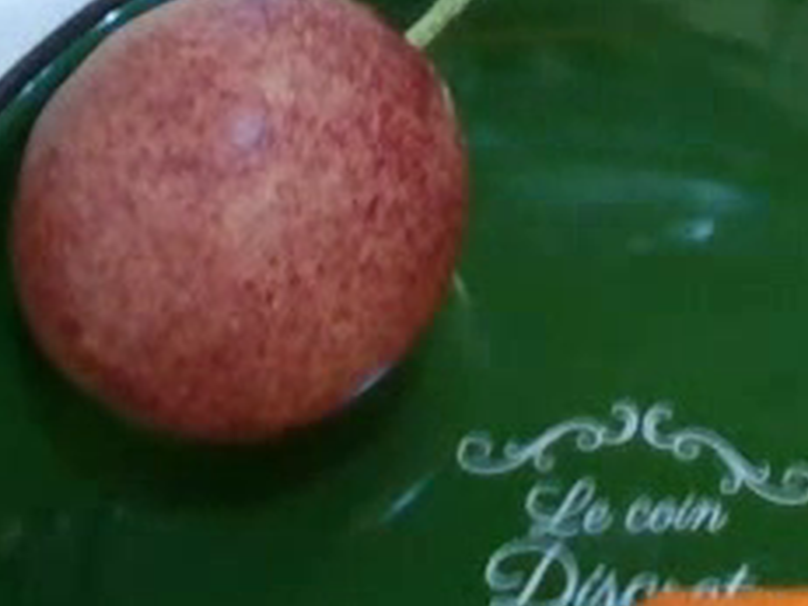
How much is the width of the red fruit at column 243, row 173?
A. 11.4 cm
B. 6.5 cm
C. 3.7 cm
B
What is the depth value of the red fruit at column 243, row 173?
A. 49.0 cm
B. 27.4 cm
B
